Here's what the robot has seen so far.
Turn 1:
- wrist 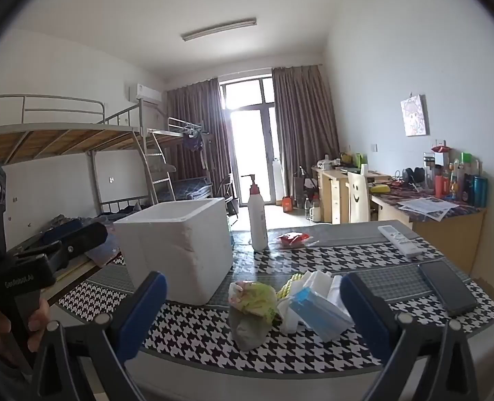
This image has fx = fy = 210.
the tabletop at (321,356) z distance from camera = 0.20 m
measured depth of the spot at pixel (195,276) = 0.32 m
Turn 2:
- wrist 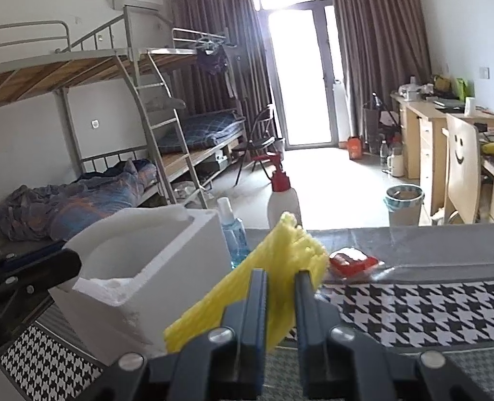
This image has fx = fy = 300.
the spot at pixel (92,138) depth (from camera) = 2.69 m
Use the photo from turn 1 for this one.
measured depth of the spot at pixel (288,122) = 3.71 m
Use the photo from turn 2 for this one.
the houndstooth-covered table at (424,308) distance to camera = 0.32 m
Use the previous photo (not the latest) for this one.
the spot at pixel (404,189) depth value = 1.01 m
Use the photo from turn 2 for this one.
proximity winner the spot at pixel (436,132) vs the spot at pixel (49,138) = the spot at pixel (436,132)
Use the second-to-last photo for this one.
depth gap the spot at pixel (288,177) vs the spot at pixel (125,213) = 2.00 m
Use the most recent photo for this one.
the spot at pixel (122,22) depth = 2.78 m
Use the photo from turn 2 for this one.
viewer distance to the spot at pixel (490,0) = 1.04 m
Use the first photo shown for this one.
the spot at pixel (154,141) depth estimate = 2.22 m
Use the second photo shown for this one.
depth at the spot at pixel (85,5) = 2.33 m
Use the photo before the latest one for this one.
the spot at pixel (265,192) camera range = 4.25 m
